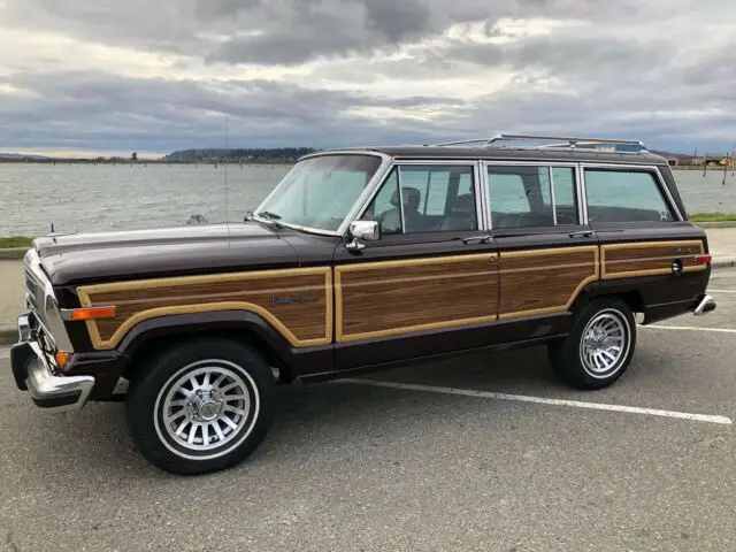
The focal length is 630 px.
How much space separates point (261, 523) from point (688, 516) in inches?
88.6

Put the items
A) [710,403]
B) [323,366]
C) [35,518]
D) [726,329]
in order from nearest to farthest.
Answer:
[35,518]
[323,366]
[710,403]
[726,329]

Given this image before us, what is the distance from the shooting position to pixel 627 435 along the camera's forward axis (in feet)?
14.3

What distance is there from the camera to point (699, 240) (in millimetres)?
5746

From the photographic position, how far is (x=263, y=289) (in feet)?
12.5

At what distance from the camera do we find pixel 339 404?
499 cm

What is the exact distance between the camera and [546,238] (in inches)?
194

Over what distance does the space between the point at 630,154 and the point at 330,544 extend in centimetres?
440

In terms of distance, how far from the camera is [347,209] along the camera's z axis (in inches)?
169

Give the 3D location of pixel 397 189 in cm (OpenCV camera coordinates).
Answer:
(20, -60, 435)

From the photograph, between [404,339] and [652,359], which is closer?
[404,339]

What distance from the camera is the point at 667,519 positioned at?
10.9 ft

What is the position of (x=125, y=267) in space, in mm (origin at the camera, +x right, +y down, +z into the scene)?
(-1343, -48, 3490)

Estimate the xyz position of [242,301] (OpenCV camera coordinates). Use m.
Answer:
(-0.75, 0.15, 3.74)

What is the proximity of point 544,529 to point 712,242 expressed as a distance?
45.3ft

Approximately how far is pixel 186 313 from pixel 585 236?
3.23m

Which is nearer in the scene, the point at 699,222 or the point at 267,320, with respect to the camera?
the point at 267,320

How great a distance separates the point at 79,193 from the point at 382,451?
74.3m

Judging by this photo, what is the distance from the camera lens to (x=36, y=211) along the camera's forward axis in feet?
146

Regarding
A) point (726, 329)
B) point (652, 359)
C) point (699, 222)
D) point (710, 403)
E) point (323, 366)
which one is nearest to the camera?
point (323, 366)

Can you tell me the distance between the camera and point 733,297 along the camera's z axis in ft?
30.3

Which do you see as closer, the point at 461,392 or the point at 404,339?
the point at 404,339

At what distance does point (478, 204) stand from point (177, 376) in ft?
8.15
